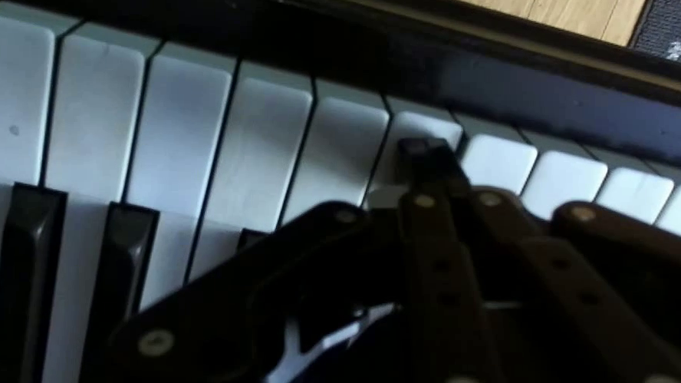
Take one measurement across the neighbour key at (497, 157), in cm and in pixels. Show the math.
Real span ≈ 2.2 cm
Endpoints: (462, 147), (532, 167)
Span in the image = √((532 - 462)² + (167 - 147)²) = 73 px
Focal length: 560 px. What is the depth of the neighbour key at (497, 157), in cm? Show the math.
Distance from the camera = focal length × real span / span in the image = 560 × 2.2 / 73 = 16.9 cm
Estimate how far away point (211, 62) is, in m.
0.15
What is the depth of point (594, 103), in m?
0.18
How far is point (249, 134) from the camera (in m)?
0.16
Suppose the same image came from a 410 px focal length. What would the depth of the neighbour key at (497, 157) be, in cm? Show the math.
Distance from the camera = focal length × real span / span in the image = 410 × 2.2 / 73 = 12.4 cm
